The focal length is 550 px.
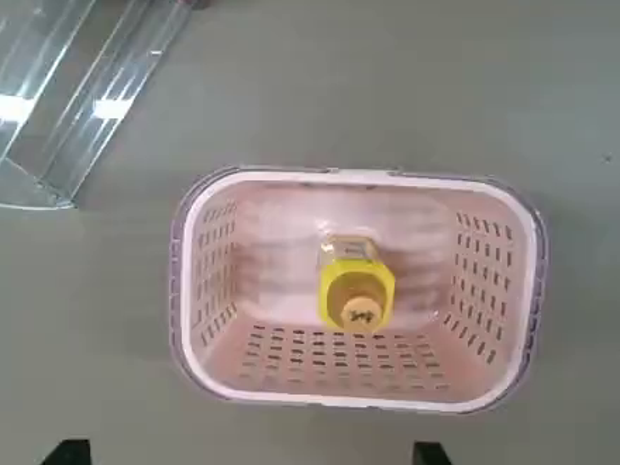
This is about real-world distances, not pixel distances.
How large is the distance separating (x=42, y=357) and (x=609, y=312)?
0.661m

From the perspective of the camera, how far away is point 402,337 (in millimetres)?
600

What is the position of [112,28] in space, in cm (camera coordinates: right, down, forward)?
(-20.9, -21.4, 58.0)

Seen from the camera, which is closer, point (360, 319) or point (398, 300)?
point (360, 319)

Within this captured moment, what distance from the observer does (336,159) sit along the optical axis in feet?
1.982

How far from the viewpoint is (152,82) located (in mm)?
592

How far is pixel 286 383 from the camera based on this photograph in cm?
47.8

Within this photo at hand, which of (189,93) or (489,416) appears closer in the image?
(189,93)

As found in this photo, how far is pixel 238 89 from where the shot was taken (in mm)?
594

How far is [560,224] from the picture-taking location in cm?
61.4

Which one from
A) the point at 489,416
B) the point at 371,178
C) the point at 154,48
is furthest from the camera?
the point at 489,416

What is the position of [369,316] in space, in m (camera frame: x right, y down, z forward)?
(0.043, 0.061, 0.397)

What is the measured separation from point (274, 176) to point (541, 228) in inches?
8.42

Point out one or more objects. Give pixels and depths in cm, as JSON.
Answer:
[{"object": "basket", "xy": [200, 350], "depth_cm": 46.3}]

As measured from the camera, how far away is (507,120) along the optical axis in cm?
60.0

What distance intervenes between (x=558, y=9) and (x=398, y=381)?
1.355ft

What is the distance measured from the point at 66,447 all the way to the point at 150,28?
0.541 meters

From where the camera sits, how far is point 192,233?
43.4cm
